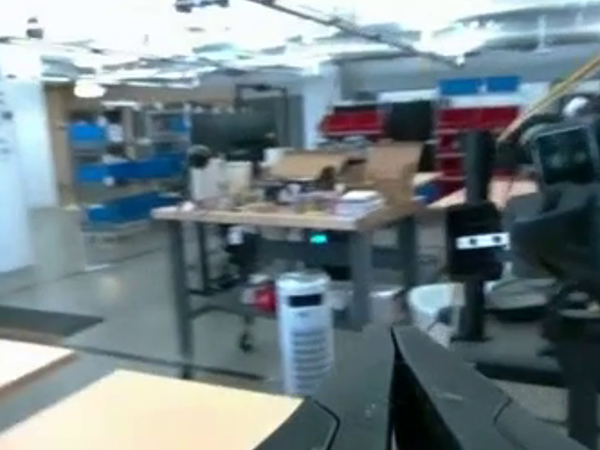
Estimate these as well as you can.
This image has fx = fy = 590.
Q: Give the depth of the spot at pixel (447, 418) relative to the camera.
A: 0.2 ft
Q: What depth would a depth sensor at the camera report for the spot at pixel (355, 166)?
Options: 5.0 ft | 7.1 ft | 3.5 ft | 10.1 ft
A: 10.1 ft
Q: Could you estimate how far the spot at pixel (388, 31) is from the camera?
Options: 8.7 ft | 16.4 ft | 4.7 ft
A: 16.4 ft
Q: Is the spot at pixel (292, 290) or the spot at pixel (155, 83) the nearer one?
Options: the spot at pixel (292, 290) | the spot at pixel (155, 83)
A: the spot at pixel (292, 290)
